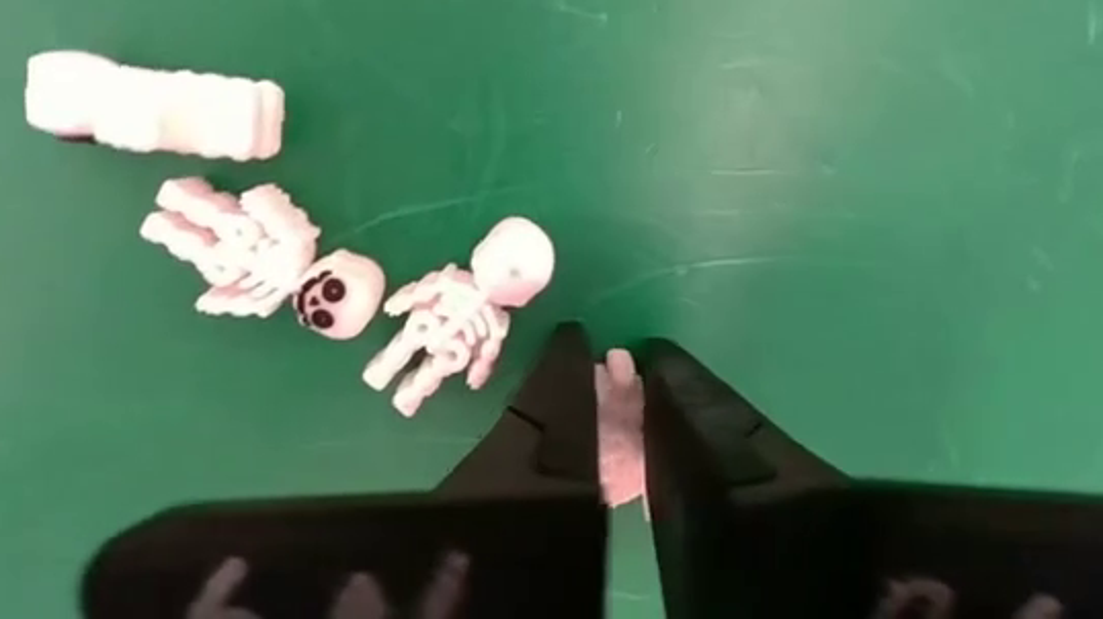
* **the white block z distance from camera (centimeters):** 10
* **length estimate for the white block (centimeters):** 4
